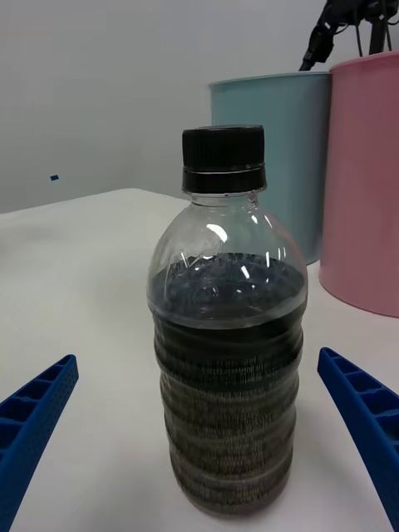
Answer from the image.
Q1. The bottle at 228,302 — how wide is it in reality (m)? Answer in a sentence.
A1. My estimate is 0.059 m.

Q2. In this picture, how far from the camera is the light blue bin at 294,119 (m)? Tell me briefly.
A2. About 0.340 m from the camera.

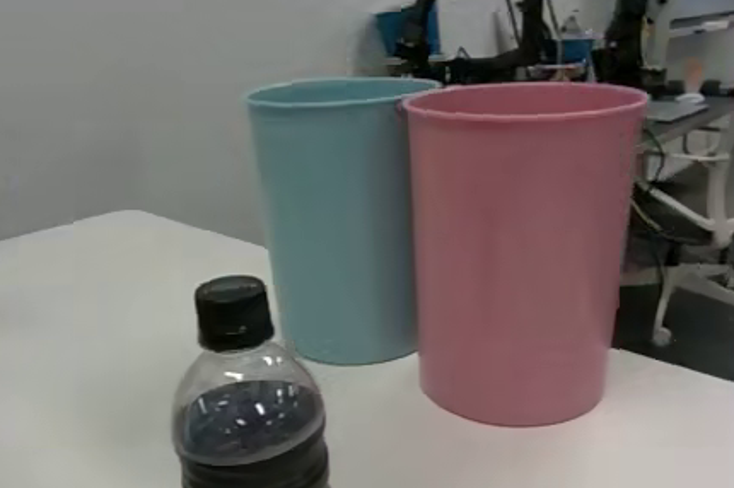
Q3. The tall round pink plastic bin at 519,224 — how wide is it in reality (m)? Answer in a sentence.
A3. My estimate is 0.141 m.

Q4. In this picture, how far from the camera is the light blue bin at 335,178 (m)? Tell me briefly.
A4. About 0.510 m from the camera.

